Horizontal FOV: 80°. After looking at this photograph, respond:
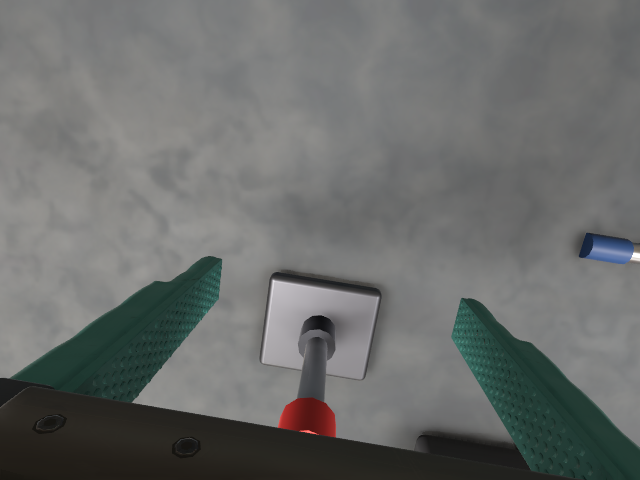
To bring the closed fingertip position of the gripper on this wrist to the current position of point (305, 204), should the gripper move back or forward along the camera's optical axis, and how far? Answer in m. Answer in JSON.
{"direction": "forward", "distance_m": 0.089}

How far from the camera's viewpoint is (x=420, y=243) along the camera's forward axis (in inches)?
11.71

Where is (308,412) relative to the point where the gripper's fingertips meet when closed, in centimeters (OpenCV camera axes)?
(-1.5, 5.3, -2.1)

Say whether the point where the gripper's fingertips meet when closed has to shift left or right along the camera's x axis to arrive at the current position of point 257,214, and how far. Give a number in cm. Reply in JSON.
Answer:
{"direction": "left", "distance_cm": 5.9}

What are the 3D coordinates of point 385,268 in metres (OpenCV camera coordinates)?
(0.053, 0.023, 0.303)

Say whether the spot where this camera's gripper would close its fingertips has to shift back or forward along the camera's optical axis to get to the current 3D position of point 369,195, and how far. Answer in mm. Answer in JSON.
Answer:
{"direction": "forward", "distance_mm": 85}

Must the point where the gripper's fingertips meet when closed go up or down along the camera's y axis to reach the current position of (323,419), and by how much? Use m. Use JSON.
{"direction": "down", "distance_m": 0.056}

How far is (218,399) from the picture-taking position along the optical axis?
33.8 centimetres

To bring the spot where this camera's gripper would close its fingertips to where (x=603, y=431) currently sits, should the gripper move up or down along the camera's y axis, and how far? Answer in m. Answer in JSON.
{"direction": "down", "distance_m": 0.022}

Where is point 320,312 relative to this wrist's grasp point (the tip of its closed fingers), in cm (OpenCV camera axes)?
(-0.9, 2.6, 9.3)

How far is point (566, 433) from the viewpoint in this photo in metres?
0.11

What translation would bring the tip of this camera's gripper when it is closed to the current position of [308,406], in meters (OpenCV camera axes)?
(-0.015, 0.052, -0.016)

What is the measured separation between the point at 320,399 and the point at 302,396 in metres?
0.01

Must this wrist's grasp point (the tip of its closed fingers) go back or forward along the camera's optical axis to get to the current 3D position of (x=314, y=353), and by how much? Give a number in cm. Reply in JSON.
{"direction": "forward", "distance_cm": 4.8}

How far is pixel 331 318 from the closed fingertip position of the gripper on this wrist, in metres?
0.10

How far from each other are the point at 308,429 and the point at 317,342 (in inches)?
3.75

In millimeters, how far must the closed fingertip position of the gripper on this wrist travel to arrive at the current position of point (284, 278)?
97

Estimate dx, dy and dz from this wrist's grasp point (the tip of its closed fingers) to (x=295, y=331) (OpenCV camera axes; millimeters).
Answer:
(-29, 42, 97)

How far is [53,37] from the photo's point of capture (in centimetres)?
27.7

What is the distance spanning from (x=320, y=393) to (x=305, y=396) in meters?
0.01
